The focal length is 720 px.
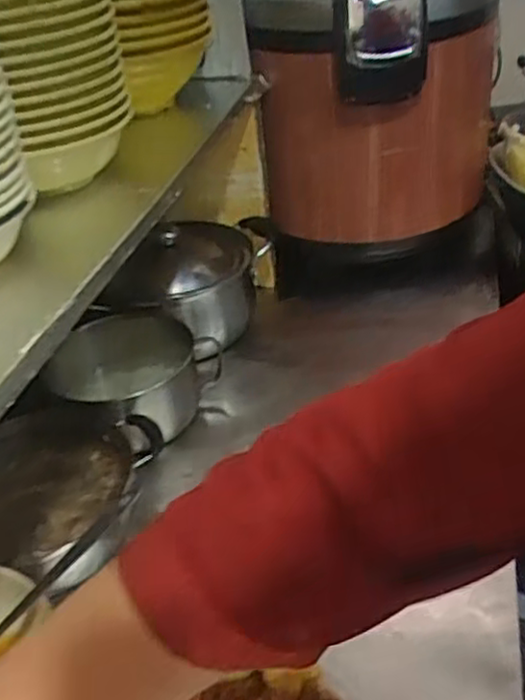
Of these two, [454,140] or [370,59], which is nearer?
[370,59]

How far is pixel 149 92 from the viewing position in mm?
787

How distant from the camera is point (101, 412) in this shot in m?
0.726

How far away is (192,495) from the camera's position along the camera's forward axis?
1.108 ft

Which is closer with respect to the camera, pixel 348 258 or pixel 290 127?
pixel 290 127

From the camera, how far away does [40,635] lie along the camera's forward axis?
11.57 inches

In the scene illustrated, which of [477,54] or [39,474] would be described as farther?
[477,54]

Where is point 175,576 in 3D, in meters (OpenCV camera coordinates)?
(-0.036, 0.094, 0.298)

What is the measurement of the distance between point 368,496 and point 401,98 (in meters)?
0.680

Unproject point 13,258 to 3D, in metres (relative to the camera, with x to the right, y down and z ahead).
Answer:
(-0.204, -0.075, 0.604)

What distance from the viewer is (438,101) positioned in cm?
91.1

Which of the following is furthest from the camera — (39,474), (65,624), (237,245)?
(237,245)

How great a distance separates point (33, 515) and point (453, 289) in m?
0.601

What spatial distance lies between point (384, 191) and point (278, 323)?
23.5cm

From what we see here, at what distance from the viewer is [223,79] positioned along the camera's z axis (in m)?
0.883

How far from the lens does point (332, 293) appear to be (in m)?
1.047

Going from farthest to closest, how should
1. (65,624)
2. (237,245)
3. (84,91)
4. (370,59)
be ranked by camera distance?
1. (237,245)
2. (370,59)
3. (84,91)
4. (65,624)

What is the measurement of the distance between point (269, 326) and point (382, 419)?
0.639 m

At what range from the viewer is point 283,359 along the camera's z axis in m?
0.914

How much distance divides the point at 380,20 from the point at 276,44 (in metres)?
0.127

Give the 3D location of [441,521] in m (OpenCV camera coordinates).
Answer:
(0.079, 0.076, 0.313)

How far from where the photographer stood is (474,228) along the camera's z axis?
1.071 meters

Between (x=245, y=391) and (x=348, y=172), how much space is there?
33.8cm
